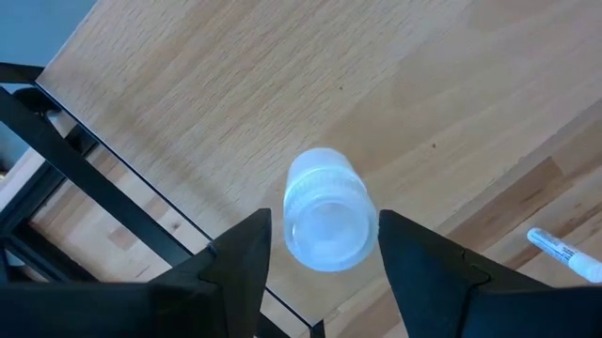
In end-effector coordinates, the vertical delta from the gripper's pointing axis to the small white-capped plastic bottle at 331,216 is 0.6 cm up.
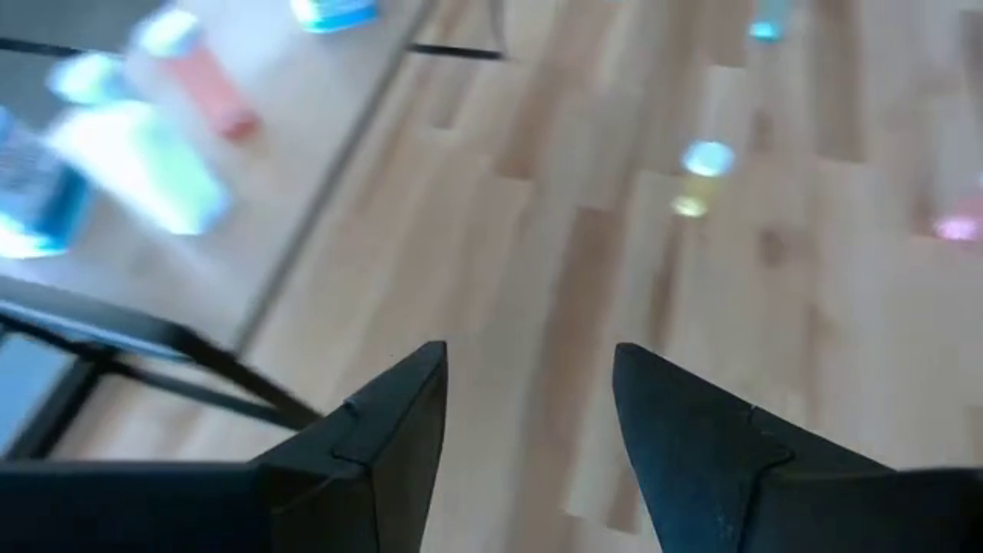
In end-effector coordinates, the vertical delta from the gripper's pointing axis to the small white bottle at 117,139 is 4.1 cm up.
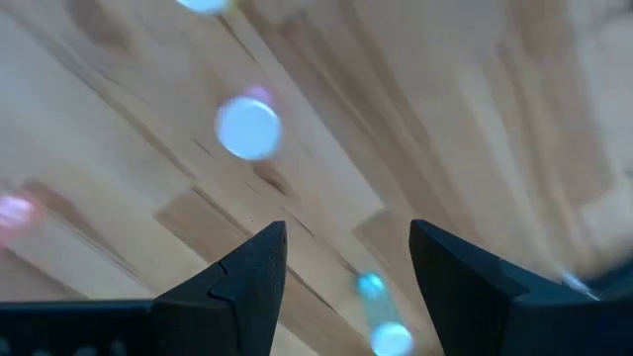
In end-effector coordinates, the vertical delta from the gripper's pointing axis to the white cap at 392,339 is 12.1 cm down.
